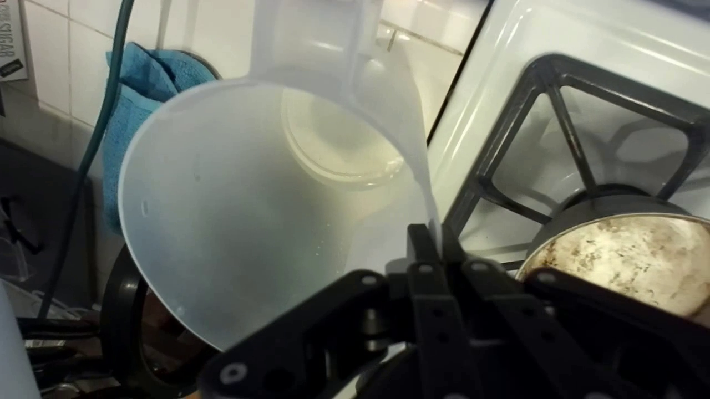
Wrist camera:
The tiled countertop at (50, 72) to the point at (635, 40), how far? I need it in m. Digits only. 0.580
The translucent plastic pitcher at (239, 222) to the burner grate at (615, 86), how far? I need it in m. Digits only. 0.282
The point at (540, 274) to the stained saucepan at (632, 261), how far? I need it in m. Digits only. 0.258
